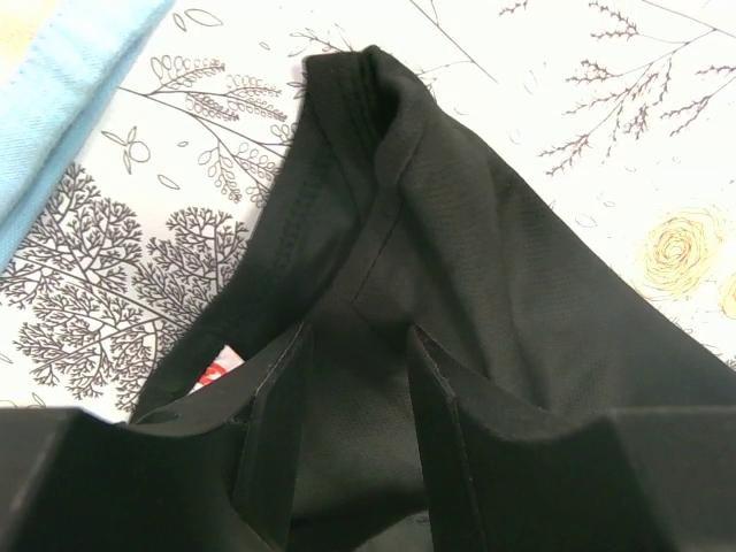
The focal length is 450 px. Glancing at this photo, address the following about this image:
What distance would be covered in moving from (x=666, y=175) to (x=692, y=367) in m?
0.08

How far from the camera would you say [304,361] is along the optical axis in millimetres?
134

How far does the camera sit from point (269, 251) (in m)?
0.14

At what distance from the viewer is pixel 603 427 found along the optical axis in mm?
34

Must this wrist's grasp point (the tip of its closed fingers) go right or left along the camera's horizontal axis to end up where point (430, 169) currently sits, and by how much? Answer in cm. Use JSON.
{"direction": "right", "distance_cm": 2.2}

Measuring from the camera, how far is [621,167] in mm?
145

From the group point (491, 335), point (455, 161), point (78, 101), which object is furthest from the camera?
point (491, 335)

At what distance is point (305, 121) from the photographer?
0.13 m

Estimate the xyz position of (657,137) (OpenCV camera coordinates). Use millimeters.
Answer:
(96, -46, 143)

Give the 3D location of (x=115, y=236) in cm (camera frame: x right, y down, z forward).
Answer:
(-7.2, -1.3, 13.3)

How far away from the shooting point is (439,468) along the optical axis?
0.282ft

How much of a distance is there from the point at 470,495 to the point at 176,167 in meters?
0.11

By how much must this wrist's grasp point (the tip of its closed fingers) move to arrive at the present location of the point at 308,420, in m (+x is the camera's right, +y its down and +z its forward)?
(-0.017, 0.033, 0.014)

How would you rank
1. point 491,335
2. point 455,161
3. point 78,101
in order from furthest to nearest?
point 491,335, point 455,161, point 78,101

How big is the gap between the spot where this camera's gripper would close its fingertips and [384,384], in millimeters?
26

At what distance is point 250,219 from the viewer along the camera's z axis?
0.446 feet

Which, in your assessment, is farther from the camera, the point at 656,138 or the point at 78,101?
the point at 656,138

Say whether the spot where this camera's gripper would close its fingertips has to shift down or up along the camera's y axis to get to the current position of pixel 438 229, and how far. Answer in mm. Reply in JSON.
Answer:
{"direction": "up", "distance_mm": 34}

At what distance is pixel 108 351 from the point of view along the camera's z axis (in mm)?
146

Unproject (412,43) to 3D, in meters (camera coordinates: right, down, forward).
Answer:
(0.015, -0.065, 0.124)

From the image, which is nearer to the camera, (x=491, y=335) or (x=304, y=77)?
(x=304, y=77)

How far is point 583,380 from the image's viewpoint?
0.18 metres

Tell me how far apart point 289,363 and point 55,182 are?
0.08m

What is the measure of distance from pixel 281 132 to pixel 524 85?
0.07m

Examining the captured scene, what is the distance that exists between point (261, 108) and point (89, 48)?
42 millimetres

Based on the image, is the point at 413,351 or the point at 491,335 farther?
the point at 491,335

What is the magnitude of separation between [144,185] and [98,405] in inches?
3.10
